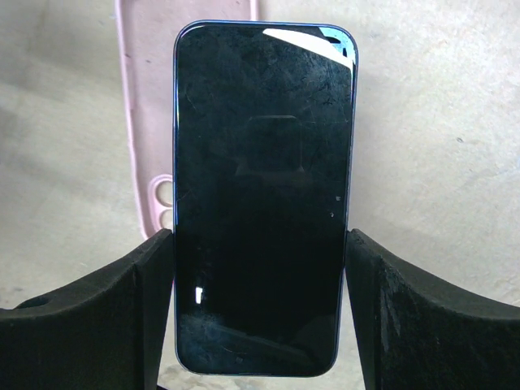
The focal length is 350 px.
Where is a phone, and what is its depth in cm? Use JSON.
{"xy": [266, 73], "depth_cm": 13.4}
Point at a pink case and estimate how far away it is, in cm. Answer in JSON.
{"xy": [151, 20], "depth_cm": 19.5}
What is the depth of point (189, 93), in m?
0.14
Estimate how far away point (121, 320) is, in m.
0.09
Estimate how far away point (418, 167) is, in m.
0.19
